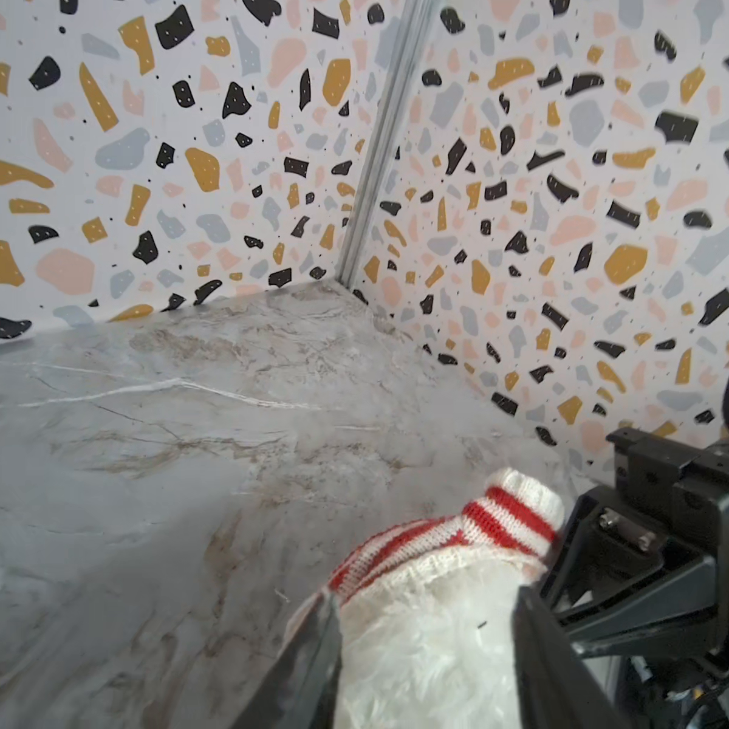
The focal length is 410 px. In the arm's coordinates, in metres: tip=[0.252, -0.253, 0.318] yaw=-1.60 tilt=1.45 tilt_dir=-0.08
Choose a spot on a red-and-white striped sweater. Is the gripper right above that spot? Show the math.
Red-and-white striped sweater: pixel (405, 554)
Where the gripper would land: (362, 709)
Error right in the image ≈ 0.011 m
Error up in the image ≈ 0.052 m
Image right, in the arm's axes = (cos(yaw), sin(yaw)) = (cos(-1.60), sin(-1.60)) = (-0.029, -1.000)
Image up, in the arm's axes = (-sin(yaw), cos(yaw)) = (1.000, -0.029)
Move = error right × image right + error up × image up = 0.011 × (-0.029, -1.000) + 0.052 × (1.000, -0.029) = (0.052, -0.013) m
Target = tip + move = (0.252, -0.253) + (0.052, -0.013) = (0.304, -0.266) m
Distance to move = √(0.052² + (-0.013)²) = 0.054 m
Lined up (within 0.02 m)? 0.054 ≥ 0.02, so no
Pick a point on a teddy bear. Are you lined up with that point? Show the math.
Teddy bear: pixel (419, 675)
Where the gripper would land: (362, 709)
Error right in the image ≈ 0.016 m
Error up in the image ≈ 0.009 m
Image right, in the arm's axes = (cos(yaw), sin(yaw)) = (cos(-1.60), sin(-1.60)) = (-0.029, -1.000)
Image up, in the arm's axes = (-sin(yaw), cos(yaw)) = (1.000, -0.029)
Move = error right × image right + error up × image up = 0.016 × (-0.029, -1.000) + 0.009 × (1.000, -0.029) = (0.009, -0.016) m
Target = tip + move = (0.252, -0.253) + (0.009, -0.016) = (0.261, -0.269) m
Distance to move = √(0.009² + (-0.016)²) = 0.018 m
Lined up (within 0.02 m)? 0.018 < 0.02, so yes
